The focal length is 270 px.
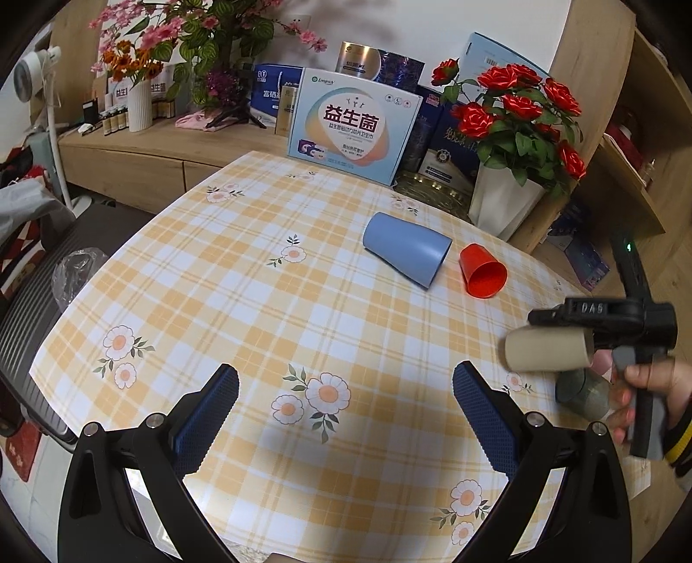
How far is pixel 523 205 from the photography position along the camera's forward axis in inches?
18.52

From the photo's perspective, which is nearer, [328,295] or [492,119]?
[328,295]

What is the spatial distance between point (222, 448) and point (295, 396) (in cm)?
8.0

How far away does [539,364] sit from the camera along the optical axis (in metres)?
0.242

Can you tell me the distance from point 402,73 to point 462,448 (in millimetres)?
748

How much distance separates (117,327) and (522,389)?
0.482 metres

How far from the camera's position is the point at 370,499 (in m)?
0.167

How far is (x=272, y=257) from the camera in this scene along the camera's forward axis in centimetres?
31.9

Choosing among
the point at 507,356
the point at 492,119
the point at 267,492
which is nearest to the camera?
the point at 267,492

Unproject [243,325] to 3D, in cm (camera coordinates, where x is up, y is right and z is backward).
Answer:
(-3.7, -10.0, -24.9)

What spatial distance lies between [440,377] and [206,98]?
1002 millimetres

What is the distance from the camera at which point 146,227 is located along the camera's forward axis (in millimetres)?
298

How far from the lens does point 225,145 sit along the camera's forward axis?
606mm

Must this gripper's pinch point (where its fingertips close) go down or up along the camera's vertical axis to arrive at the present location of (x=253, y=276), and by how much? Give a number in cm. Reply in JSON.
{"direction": "up", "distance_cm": 4.7}

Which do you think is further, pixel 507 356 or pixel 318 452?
pixel 507 356

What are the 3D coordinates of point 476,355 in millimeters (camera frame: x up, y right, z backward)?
(-84, 164, -294)

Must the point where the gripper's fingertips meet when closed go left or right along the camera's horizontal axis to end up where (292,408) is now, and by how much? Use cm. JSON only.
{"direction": "left", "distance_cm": 4.4}

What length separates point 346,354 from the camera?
25.7 cm

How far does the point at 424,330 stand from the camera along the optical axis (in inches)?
11.90

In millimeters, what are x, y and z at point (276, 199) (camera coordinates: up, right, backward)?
(143, -111, -407)

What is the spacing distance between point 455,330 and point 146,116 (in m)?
1.152

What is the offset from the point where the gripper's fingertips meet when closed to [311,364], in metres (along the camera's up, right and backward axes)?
(-0.036, -0.031, -0.110)

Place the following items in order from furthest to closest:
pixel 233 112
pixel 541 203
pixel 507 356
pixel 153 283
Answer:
pixel 233 112 → pixel 541 203 → pixel 507 356 → pixel 153 283

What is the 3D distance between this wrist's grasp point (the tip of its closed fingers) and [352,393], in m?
0.118

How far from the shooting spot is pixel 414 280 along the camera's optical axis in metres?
0.340

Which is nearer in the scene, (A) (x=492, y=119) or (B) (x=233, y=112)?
(A) (x=492, y=119)

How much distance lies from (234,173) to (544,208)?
26.36 inches
